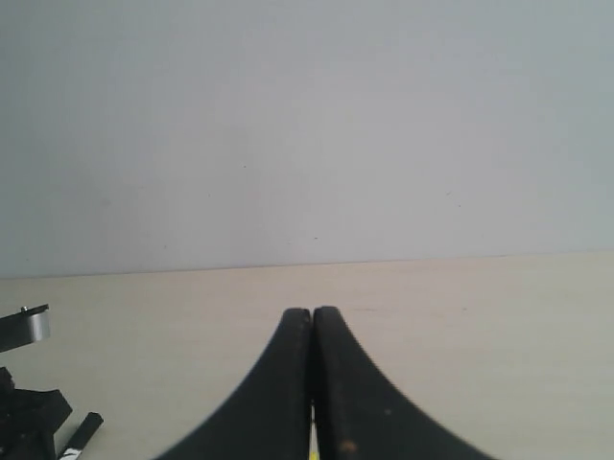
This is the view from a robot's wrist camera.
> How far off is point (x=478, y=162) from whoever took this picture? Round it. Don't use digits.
Sixty-three centimetres
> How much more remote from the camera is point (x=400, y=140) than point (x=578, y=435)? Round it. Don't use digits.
Twenty-eight centimetres
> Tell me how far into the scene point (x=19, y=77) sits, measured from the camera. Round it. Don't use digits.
Sixty-six centimetres
